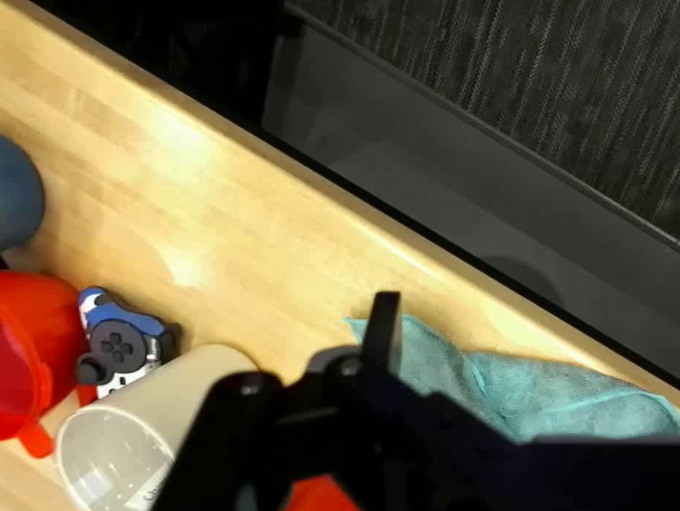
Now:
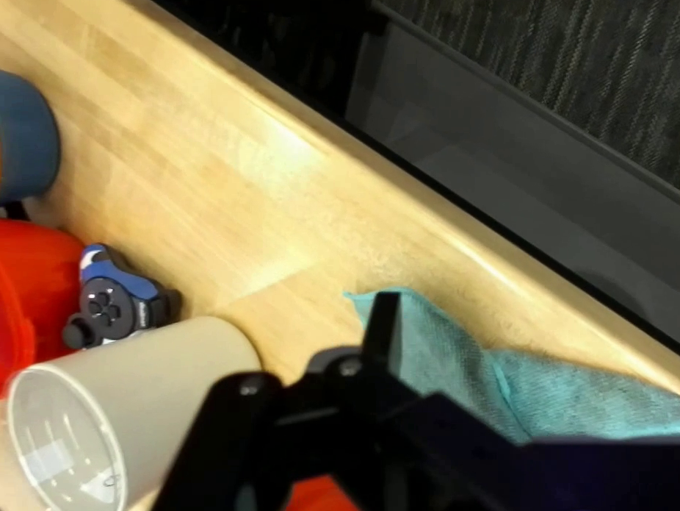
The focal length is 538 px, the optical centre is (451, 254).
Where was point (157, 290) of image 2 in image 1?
[163, 326]
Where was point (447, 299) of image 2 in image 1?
[430, 318]
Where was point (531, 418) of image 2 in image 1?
[501, 402]
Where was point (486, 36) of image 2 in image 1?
[399, 39]
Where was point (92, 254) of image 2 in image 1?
[93, 297]
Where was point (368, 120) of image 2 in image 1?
[285, 122]
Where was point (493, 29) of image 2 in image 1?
[405, 32]
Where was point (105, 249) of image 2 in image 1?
[104, 292]
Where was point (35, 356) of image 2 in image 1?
[52, 395]
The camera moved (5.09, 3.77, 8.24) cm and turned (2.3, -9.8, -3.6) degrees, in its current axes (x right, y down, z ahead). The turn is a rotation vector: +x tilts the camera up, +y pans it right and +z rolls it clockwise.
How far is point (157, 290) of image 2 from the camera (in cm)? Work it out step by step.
Same point in image 1: (163, 326)
Lens distortion: small
With the camera's turn undone = (163, 326) rotated by (-2.3, 9.8, 3.6) degrees = (267, 328)
Parallax in x = 267 - 157 = 110 px
Pixels from centre = 267 - 451 = -184 px
Depth = (focal length * move right - pixels from centre * move ahead) / parallax = (538 * 5.09 - (-184) * 8.24) / 110 = (2738.42 - (-1516.16)) / 110 = 4254.58 / 110 = 38.7 cm
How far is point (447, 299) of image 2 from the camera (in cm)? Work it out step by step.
Same point in image 1: (430, 318)
Lens distortion: small
With the camera's turn undone = (430, 318) rotated by (-2.3, 9.8, 3.6) degrees = (518, 342)
Parallax in x = 518 - 447 = 71 px
Pixels from centre = 518 - 451 = 67 px
Depth = (focal length * move right - pixels from centre * move ahead) / parallax = (538 * 5.09 - 67 * 8.24) / 71 = (2738.42 - 552.08) / 71 = 2186.34 / 71 = 30.8 cm
